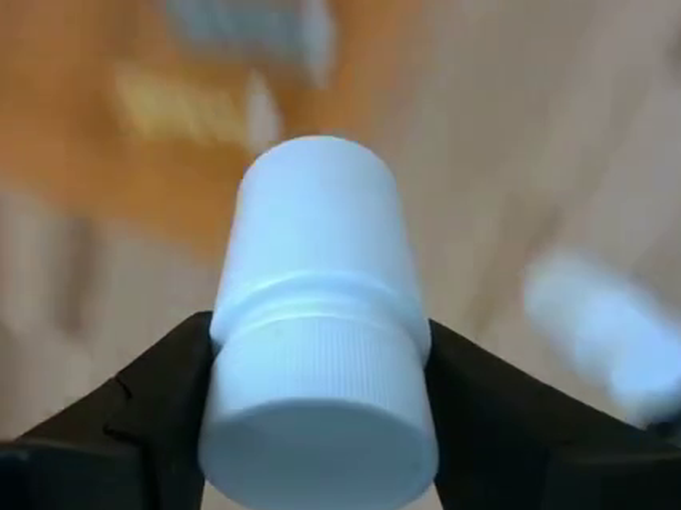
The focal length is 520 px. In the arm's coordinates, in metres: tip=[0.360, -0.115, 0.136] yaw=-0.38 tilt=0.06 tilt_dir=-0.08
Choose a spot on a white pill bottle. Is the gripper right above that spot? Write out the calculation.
White pill bottle: pixel (315, 282)
Where the gripper would land: (320, 344)
Gap right in the picture ≈ -0.004 m
Gap up in the picture ≈ 0.021 m
Picture right, in the arm's axes = (cos(yaw), sin(yaw)) = (cos(-0.38), sin(-0.38)) = (0.929, -0.371)
Picture up, in the arm's axes = (-sin(yaw), cos(yaw)) = (0.371, 0.929)
Move = gap right * picture right + gap up * picture up = -0.004 * (0.929, -0.371) + 0.021 * (0.371, 0.929) = (0.004, 0.021) m
Goal = tip + move = (0.360, -0.115) + (0.004, 0.021) = (0.364, -0.094) m
Distance to move = sqrt(0.004^2 + 0.021^2) = 0.021 m
Lined up (within 0.02 m)? 0.021 >= 0.02, so no
